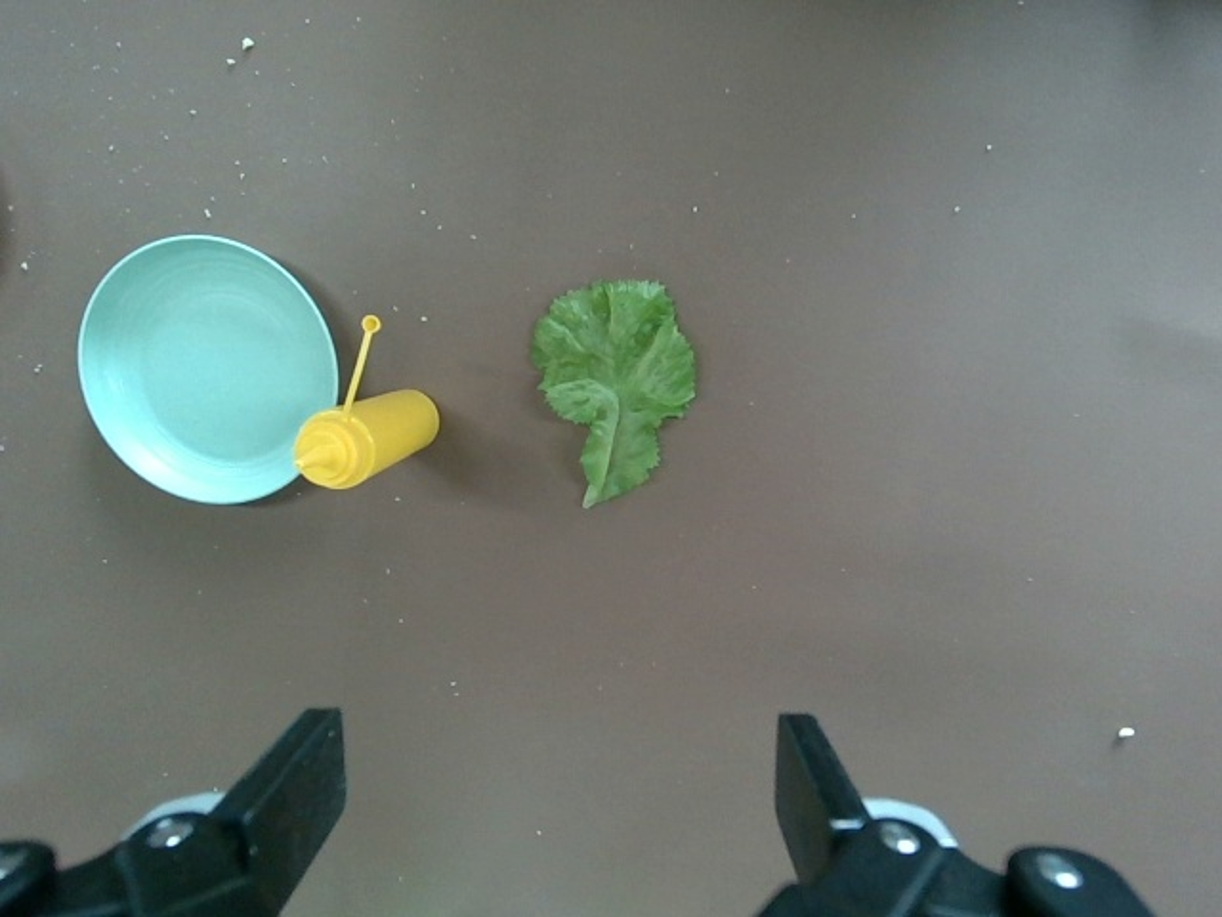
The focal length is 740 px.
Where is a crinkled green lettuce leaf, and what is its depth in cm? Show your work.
Position in the image: (613, 381)
Opposite edges: (586, 287), (654, 471)
Size in pixels = √((654 - 586)² + (471 - 287)²) = 196 px
Real size ≈ 14.6 cm
Depth = focal length × real size / size in pixels = 740 × 14.6 / 196 = 55.1 cm
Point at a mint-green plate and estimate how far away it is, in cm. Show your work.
Position in the image: (191, 362)
Opposite edges: (145, 479), (264, 254)
Size in pixels = √((264 - 145)² + (479 - 254)²) = 255 px
Real size ≈ 19.8 cm
Depth = focal length × real size / size in pixels = 740 × 19.8 / 255 = 57.5 cm
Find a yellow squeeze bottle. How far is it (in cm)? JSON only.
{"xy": [373, 442], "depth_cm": 43.4}
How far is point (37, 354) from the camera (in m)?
0.57
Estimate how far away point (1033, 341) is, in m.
0.54
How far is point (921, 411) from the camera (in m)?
0.55
